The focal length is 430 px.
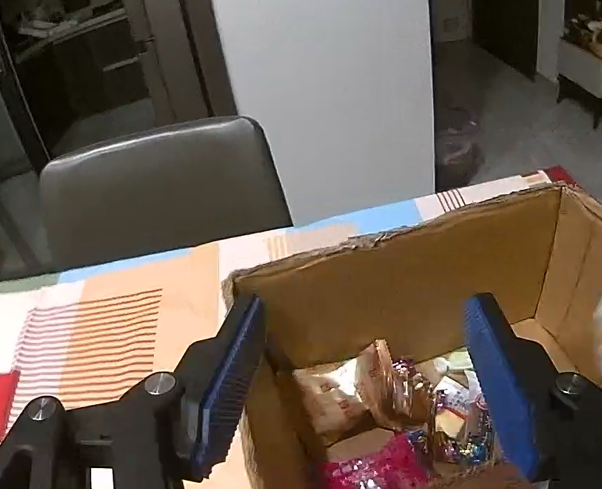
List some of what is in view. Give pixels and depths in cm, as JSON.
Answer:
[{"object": "open cardboard box", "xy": [419, 268], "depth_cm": 26.8}]

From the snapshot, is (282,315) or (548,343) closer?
(282,315)

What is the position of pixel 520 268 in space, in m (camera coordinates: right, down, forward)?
(0.163, 0.022, 0.291)

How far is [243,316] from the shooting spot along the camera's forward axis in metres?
0.113

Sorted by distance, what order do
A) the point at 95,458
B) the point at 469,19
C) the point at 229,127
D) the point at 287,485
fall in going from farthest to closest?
1. the point at 469,19
2. the point at 229,127
3. the point at 287,485
4. the point at 95,458

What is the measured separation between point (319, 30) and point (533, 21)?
1850mm

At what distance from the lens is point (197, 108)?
4.290ft

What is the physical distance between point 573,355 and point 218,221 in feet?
1.457

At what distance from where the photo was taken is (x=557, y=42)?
1.908 m

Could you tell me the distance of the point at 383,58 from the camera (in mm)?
1139

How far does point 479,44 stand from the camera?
2885 mm

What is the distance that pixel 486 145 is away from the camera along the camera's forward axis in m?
1.844

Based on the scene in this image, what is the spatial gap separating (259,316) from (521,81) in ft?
9.181

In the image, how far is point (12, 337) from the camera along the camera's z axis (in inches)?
17.87

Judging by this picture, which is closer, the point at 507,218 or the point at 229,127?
the point at 507,218

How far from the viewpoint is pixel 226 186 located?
0.549 meters

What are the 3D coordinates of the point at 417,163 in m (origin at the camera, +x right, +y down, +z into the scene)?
(0.394, -0.273, 1.399)

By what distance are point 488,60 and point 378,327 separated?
3004 mm
